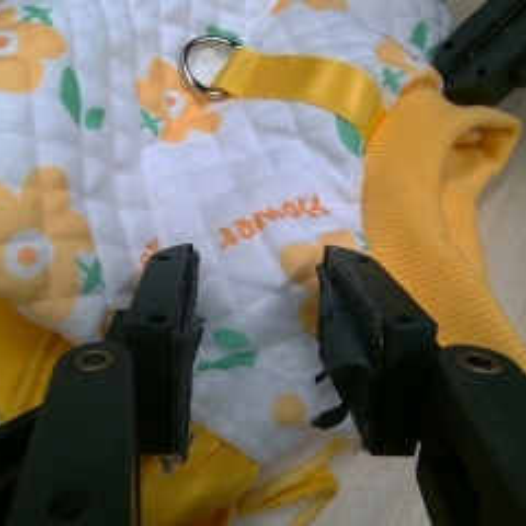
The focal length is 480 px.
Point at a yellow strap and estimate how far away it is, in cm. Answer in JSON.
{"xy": [321, 82], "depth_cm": 12.6}
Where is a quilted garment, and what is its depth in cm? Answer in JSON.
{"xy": [47, 161], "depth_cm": 9.1}
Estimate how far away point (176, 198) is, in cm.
11.2
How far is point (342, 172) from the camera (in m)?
0.115
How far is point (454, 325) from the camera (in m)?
0.101
